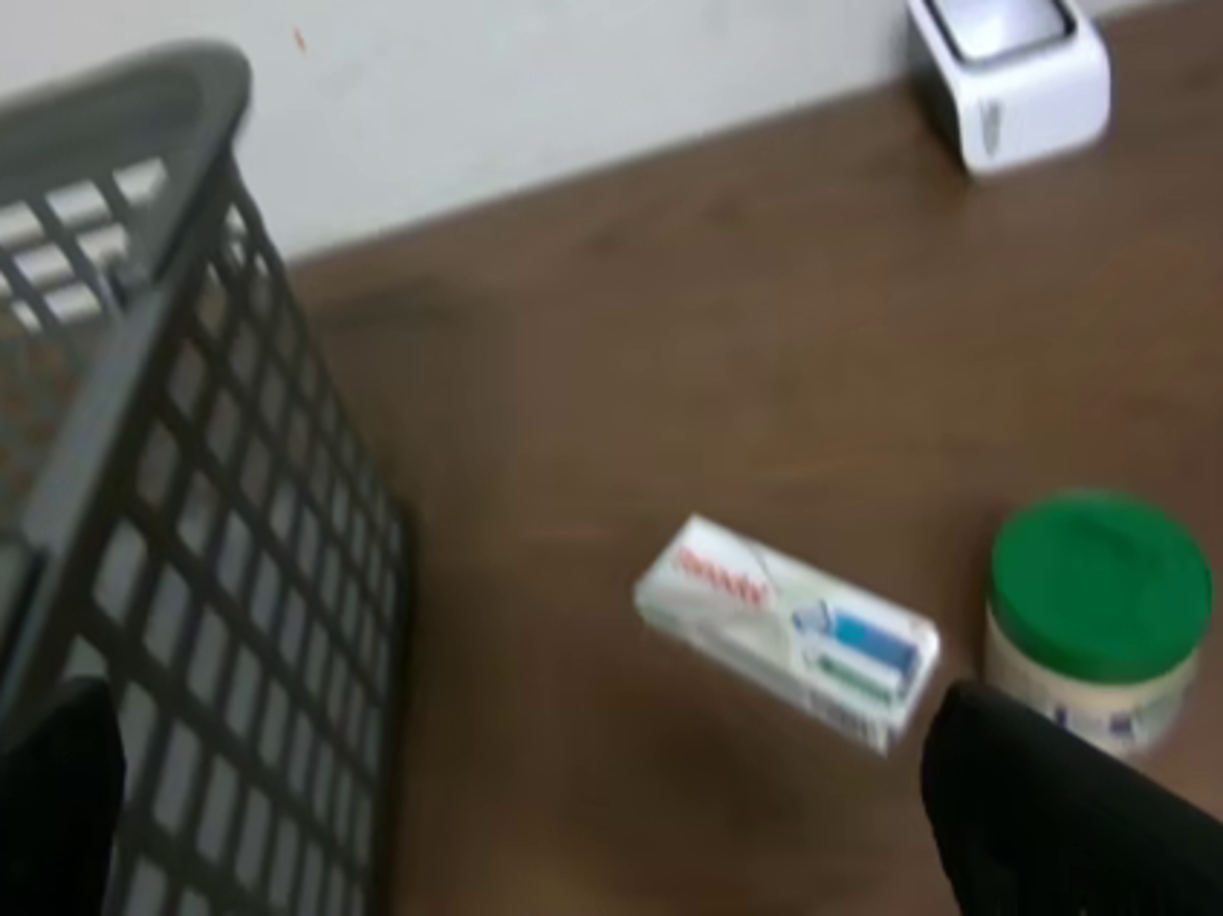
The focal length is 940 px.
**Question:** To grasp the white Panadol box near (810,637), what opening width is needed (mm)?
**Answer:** 53 millimetres

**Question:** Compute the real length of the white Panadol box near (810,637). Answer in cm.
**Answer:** 12.3 centimetres

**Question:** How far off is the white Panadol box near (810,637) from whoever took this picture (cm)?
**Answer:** 38.5 centimetres

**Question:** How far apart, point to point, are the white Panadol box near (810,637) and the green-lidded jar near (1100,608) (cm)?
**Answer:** 11.1 centimetres

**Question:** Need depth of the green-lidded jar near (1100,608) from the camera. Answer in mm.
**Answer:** 305 millimetres

